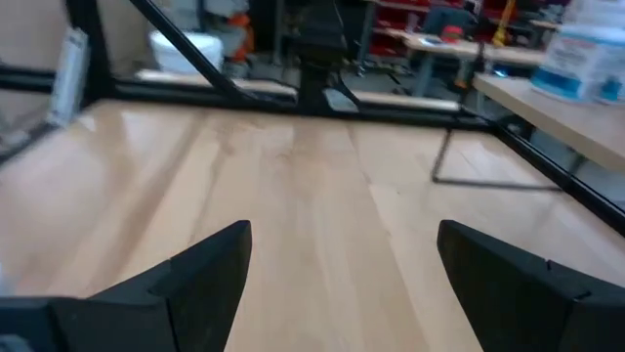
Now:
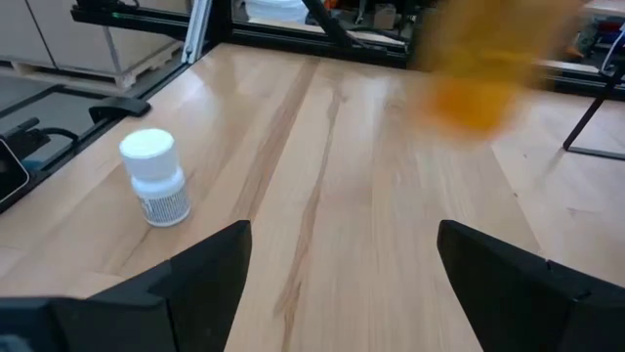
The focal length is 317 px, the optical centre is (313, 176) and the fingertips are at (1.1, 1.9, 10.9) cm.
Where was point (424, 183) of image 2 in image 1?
[301, 232]
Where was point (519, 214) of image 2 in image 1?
[390, 255]
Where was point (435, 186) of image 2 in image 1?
[312, 234]
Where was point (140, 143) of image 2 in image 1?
out of view
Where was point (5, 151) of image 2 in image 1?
out of view
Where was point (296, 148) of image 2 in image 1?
[171, 209]
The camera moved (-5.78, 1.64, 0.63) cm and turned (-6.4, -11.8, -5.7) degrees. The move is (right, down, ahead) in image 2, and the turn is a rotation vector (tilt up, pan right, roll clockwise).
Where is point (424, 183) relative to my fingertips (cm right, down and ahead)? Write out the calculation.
Match in image 1: (301, 232)
Lens distortion: small
Corrected for the turn = (301, 232) rotated by (6.4, 11.8, 5.7) degrees = (363, 198)
Shift in x = 363 - 424 = -61 px
Pixels from centre = 363 - 313 = 50 px
Depth = (focal length * move right - pixels from centre * move ahead) / shift = (317 * (-5.78) - 50 * 0.63) / (-61) = (-1832.26 - 31.5) / (-61) = -1863.76 / (-61) = 30.6 cm
Right of the camera = (x - centre x) * depth / focal length = (424 - 313) * 30.6 / 317 = 10.7 cm
Down from the camera = (y - centre y) * depth / focal length = (183 - 176) * 30.6 / 317 = 0.7 cm
From the fingertips = (right, down, depth) - fingertips = (10.7, 0.7, 30.6) - (1.1, 1.9, 10.9) = (9.6, -1.2, 19.7) cm
Would the fingertips close on that exact spot? no
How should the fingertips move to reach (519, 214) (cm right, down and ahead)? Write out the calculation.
Match in image 1: (390, 255)
Lens distortion: small
Corrected for the turn = (390, 255) rotated by (6.4, 11.8, 5.7) degrees = (454, 233)
Shift in x = 454 - 519 = -65 px
Pixels from centre = 454 - 313 = 141 px
Depth = (focal length * move right - pixels from centre * move ahead) / shift = (317 * (-5.78) - 141 * 0.63) / (-65) = (-1832.26 - 88.83) / (-65) = -1921.09 / (-65) = 29.6 cm
Right of the camera: about 19.5 cm
Down from the camera: about 3.6 cm
From the fingertips = (right, down, depth) - fingertips = (19.5, 3.6, 29.6) - (1.1, 1.9, 10.9) = (18.4, 1.7, 18.7) cm
Would the fingertips close on that exact spot? no
